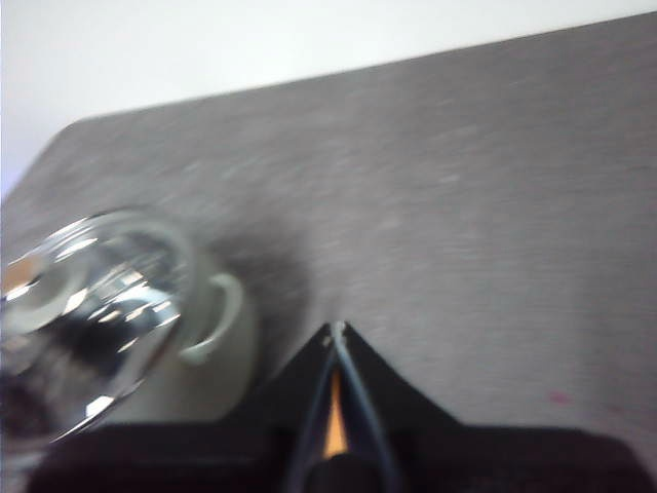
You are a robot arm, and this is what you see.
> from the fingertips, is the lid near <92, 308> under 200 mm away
no
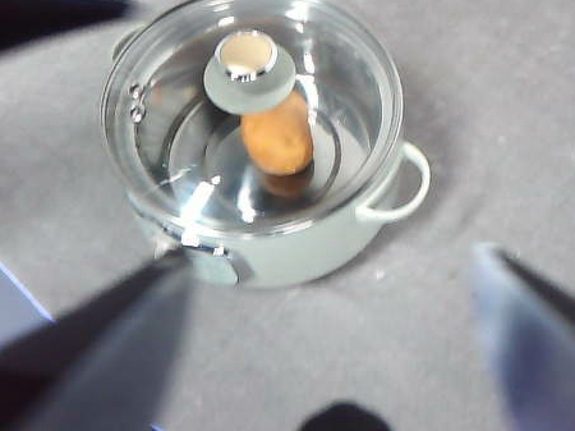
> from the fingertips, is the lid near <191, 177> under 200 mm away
no
